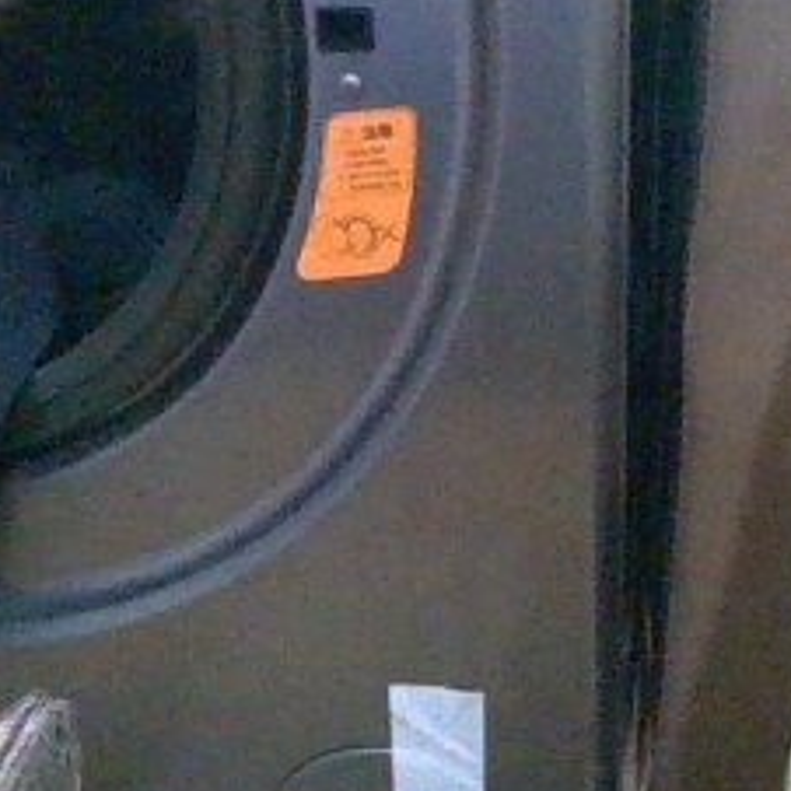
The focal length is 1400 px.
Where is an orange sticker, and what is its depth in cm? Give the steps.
Position in the image: (355, 243)
Edge pixels: (320, 188), (410, 202)
Apparent size = √((410 − 320)² + (202 − 188)²) = 91 px
Physical size ≈ 2.8 cm
Distance from the camera = focal length × physical size / apparent size = 1400 × 2.8 / 91 = 43.1 cm
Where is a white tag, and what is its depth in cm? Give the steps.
Position in the image: (435, 719)
Edge pixels: (393, 750), (484, 750)
Apparent size = 484 − 393 = 91 px
Physical size ≈ 3.6 cm
Distance from the camera = focal length × physical size / apparent size = 1400 × 3.6 / 91 = 55.4 cm
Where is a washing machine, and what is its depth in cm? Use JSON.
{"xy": [295, 393], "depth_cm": 47.3}
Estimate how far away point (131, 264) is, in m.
0.526
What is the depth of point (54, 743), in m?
0.099
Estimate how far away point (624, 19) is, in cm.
37.6
